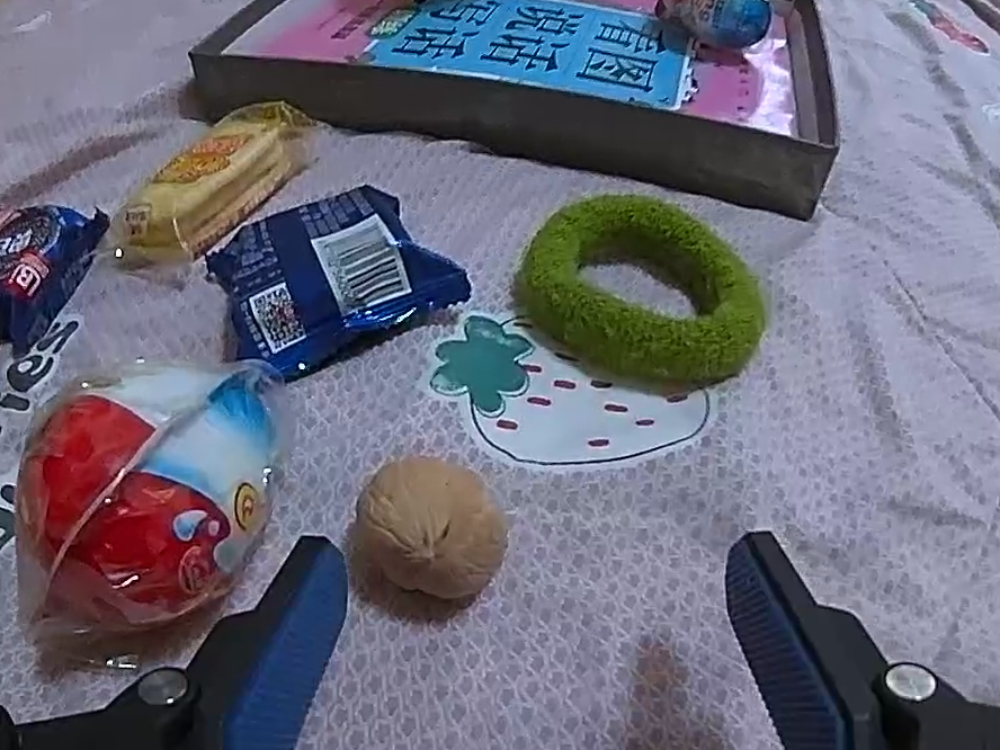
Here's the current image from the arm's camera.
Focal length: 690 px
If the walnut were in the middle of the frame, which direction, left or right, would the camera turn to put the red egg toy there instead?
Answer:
left
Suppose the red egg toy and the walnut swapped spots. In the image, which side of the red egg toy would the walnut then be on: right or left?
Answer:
left
